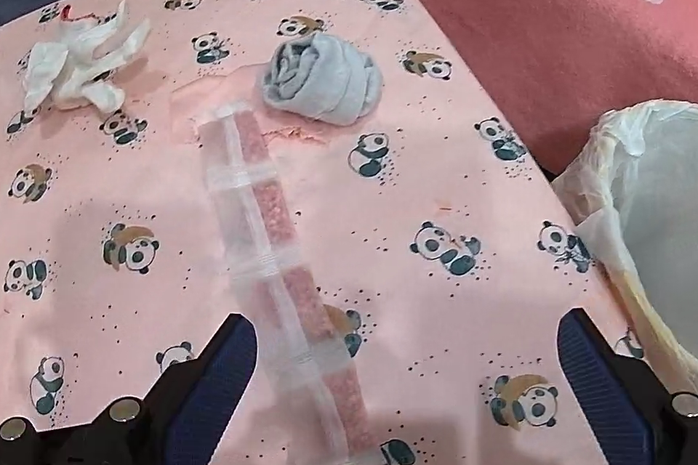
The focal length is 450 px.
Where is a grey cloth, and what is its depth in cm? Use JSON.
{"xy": [318, 78], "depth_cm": 23.0}
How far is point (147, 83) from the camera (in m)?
0.266
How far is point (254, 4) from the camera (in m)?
0.326
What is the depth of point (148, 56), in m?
0.280
